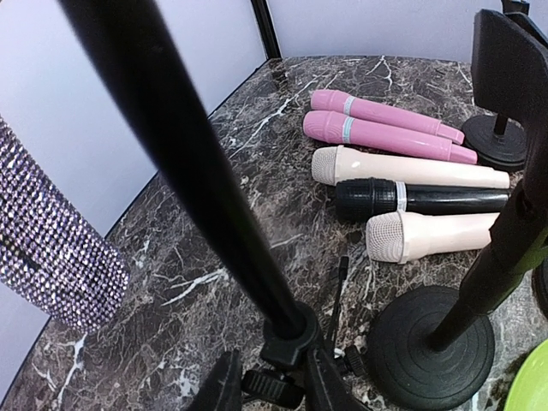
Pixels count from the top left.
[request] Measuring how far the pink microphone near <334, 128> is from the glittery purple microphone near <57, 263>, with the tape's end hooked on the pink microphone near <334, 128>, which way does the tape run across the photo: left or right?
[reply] Left
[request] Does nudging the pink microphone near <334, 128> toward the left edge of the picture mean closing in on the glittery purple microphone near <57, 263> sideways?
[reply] Yes
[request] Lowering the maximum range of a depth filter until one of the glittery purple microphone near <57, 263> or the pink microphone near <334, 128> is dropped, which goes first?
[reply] The pink microphone
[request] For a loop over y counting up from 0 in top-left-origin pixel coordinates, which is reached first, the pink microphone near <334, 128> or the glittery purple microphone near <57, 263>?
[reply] The pink microphone
